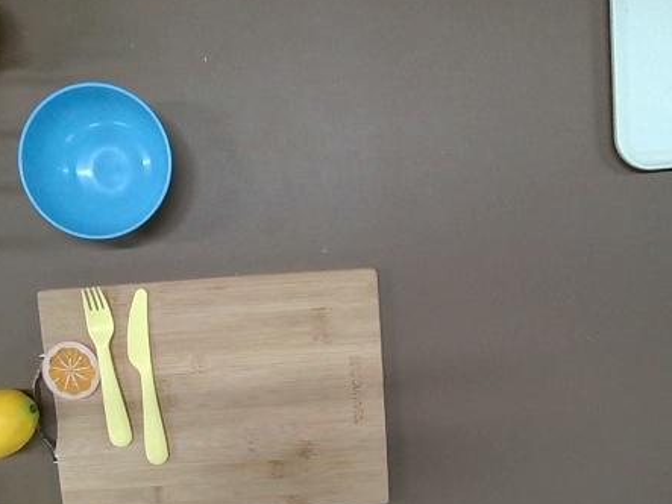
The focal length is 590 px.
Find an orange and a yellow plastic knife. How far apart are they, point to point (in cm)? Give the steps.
Orange: at (70, 366), depth ~ 57.0 cm
Yellow plastic knife: at (137, 334), depth ~ 56.6 cm
Difference across the image ~ 7.3 cm
Depth difference = 57.0 - 56.6 = 0.4 cm
Total distance = sqrt(difference across the image**2 + depth difference**2) = sqrt(7.3**2 + 0.4**2) = 7.3 cm
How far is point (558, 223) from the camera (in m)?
0.573
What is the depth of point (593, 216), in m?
0.572
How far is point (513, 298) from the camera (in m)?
0.581
